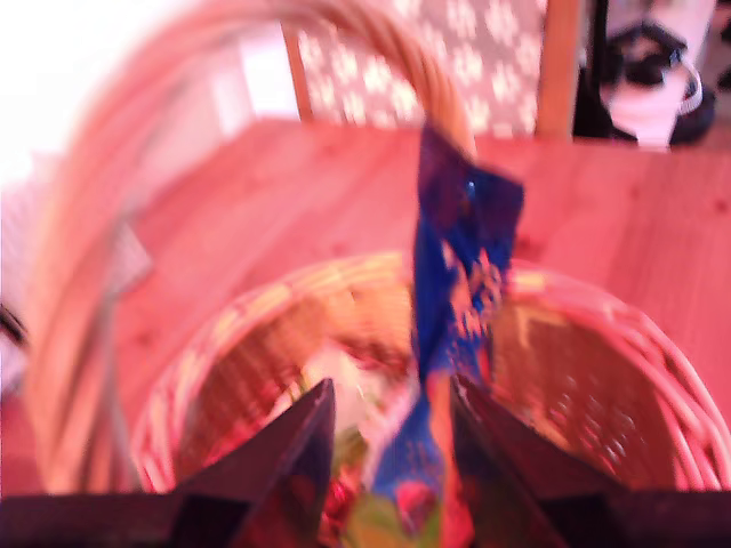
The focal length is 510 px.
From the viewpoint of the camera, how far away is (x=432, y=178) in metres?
0.144

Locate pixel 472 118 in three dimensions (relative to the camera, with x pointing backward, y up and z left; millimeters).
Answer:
(-529, 166, -101)

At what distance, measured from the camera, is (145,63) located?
0.329 feet

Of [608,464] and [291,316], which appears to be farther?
[291,316]

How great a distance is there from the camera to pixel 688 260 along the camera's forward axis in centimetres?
35.6

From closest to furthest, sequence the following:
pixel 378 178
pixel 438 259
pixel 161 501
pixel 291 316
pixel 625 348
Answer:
pixel 161 501
pixel 438 259
pixel 625 348
pixel 291 316
pixel 378 178

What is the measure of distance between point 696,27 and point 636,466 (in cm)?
147.6

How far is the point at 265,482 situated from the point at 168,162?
569mm

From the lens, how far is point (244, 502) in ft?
0.247

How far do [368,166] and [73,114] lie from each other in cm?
28.1

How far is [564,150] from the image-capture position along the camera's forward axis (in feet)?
1.569

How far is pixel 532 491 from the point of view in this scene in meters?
0.079

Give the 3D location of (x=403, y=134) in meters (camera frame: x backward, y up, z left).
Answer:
(-0.560, 0.158, -0.033)

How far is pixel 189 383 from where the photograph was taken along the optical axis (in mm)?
221

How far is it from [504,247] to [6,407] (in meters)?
0.413

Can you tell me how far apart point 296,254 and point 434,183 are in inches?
12.52

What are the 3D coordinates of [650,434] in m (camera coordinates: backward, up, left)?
(-0.179, -0.053, -0.095)

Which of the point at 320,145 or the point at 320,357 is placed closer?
the point at 320,357

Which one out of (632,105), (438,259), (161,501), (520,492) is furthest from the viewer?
(632,105)

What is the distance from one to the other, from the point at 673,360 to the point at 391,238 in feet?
0.923

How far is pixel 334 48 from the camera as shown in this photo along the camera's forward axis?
0.564 m

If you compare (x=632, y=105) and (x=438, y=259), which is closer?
(x=438, y=259)

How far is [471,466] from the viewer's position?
0.109 meters
